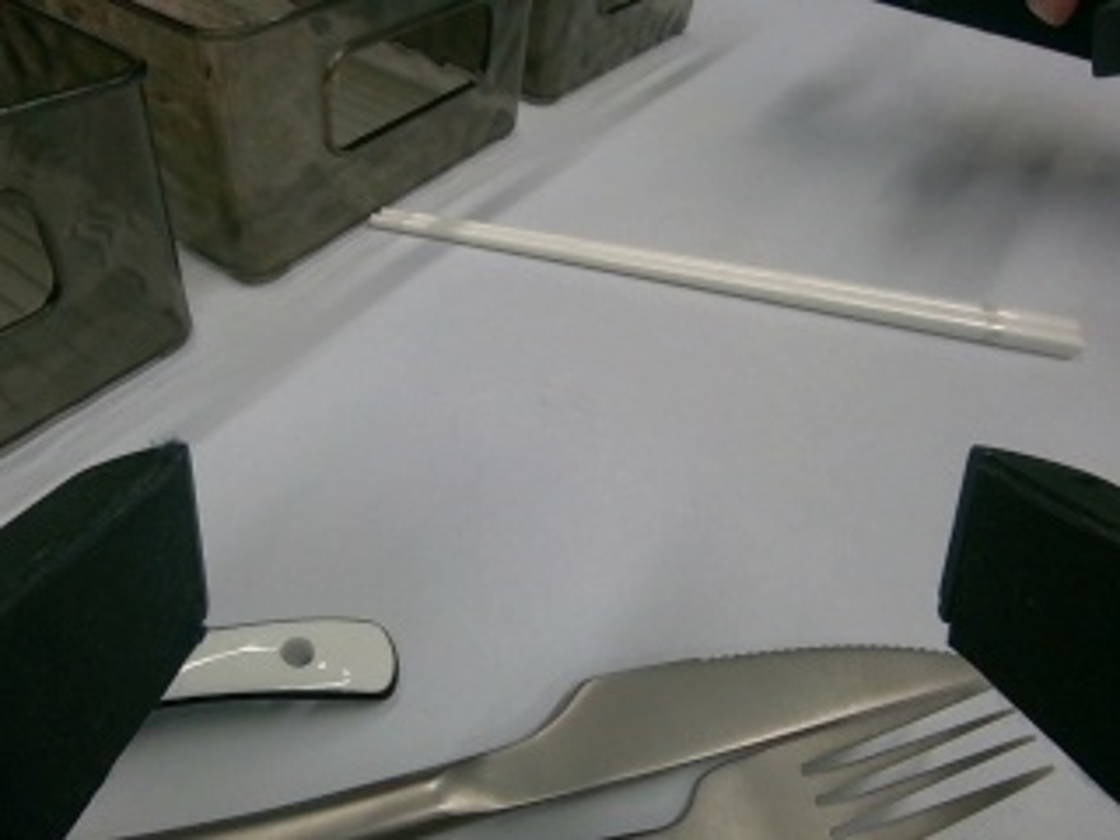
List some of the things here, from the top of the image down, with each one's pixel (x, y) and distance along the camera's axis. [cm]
- transparent gray plastic bin: [278, 127], 21.0 cm
- white straw: [918, 313], 26.3 cm
- white handled utensil: [299, 656], 15.7 cm
- silver metal knife: [635, 722], 15.3 cm
- silver metal fork: [820, 785], 14.9 cm

